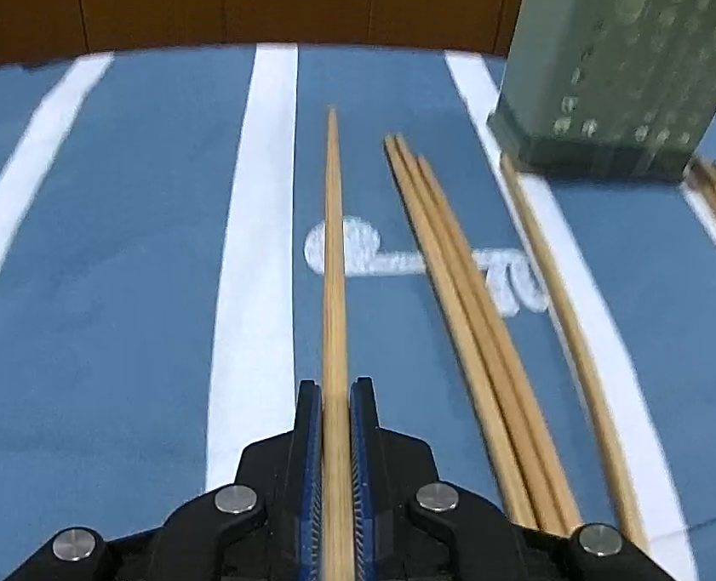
[request] Depth to the green holder located at (628,70), please. (Unit: inches) No need to be exact. Number only.
[reply] 9
[request] Is the point at (139,519) nearer to the camera than the point at (532,456), or the other way round?
[reply] point at (139,519)
[request] At what distance from the camera does the point at (462,401) appear? (Unit: inches) No need to be exact. Number only.
[reply] 7
[request] In the actual world, the green holder located at (628,70) is how far from the single stick located at (581,354)? (Unit: inches) No need to be exact. Number only.
[reply] 6
[request] Estimate depth: the desk located at (41,308). (Unit: inches) No need to be exact. Number only.
[reply] 7
